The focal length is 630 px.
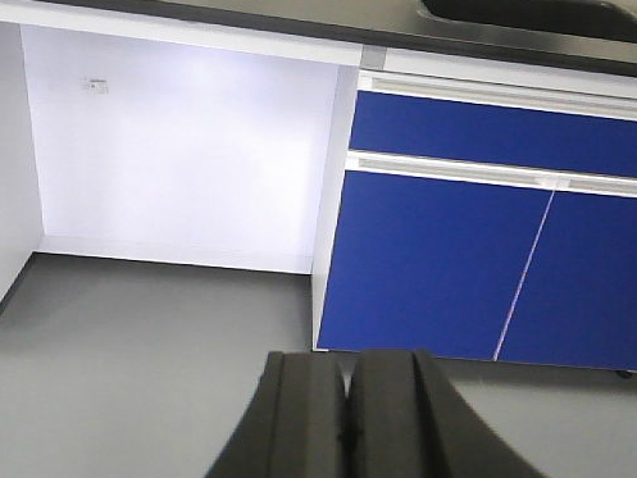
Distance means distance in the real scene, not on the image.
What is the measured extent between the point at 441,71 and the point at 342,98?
0.828ft

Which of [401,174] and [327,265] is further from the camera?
[327,265]

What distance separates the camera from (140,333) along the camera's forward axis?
4.654 feet

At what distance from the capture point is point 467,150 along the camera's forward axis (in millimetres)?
1116

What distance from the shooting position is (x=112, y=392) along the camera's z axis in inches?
49.83

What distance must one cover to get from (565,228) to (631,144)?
0.193m

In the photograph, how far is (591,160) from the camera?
1133 millimetres

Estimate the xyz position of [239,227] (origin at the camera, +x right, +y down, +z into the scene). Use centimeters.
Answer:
(-19.7, -2.9, 158.7)

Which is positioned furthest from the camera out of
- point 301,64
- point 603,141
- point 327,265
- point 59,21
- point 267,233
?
point 267,233

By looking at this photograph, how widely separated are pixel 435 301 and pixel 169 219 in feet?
2.278

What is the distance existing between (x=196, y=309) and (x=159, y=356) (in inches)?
6.80

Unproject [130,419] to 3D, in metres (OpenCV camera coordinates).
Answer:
(-0.350, 0.337, 1.209)

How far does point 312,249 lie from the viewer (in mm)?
1622

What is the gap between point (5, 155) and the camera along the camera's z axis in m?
1.336

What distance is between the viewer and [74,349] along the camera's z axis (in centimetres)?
136.1

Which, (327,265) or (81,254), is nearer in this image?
(327,265)

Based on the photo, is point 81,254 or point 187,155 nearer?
point 187,155

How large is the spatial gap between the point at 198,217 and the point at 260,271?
0.719 ft

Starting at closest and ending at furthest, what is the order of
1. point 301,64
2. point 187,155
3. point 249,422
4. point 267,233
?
1. point 249,422
2. point 301,64
3. point 187,155
4. point 267,233

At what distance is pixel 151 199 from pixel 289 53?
67.2cm

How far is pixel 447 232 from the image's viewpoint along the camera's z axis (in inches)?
47.20

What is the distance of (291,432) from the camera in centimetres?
9.1

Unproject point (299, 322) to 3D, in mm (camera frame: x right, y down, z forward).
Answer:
(-44, 196, 1490)
